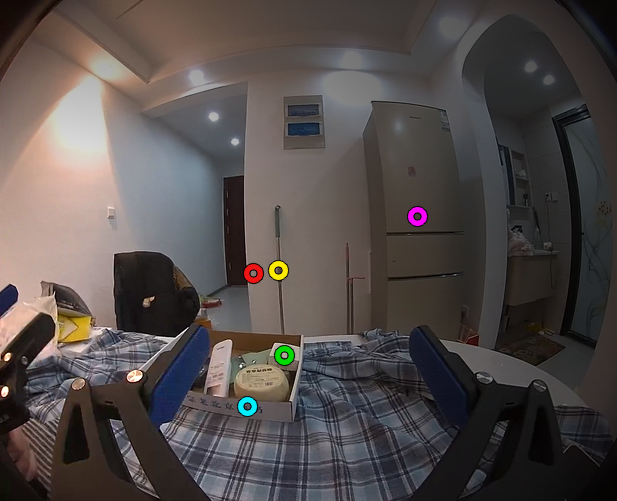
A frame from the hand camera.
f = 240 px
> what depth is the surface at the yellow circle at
1.74 m.
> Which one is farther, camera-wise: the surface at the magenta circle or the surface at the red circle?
The surface at the red circle.
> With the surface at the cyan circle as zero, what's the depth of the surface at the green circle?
0.10 m.
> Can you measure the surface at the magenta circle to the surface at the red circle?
1.22 m.
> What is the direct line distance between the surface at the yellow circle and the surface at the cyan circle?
1.51 m.
